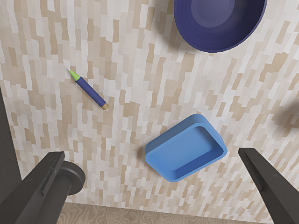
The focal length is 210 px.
Seen from the camera, the tray at pixel x=185, y=149 lies at a depth of 41.2cm.
The real-world distance between the tray at pixel x=185, y=149 and the marker at pixel x=89, y=90 is approximately 21.2cm.
Relative to the camera, the marker at pixel x=89, y=90 sits at a depth of 34.0cm.
Between point x=26, y=53 and point x=144, y=169, the lens is nearest to point x=26, y=53.
The bowl at pixel x=217, y=22 lies at roughly 29.2cm from the camera.
The distance of point x=176, y=9 from the bowl at pixel x=217, y=22 is about 7.3cm.
Checking point x=293, y=106 against point x=3, y=154, the one with less depth is point x=293, y=106.
Point x=206, y=37 appears at a camera distance of 29.2cm.
